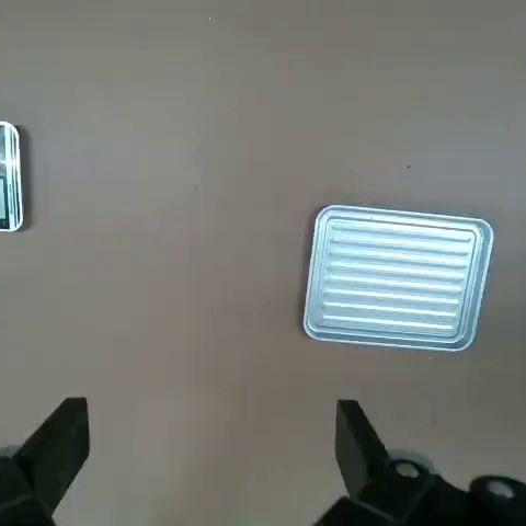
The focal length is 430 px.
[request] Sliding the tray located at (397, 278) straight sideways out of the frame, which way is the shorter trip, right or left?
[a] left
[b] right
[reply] b
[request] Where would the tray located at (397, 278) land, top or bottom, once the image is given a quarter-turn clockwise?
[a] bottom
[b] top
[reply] a
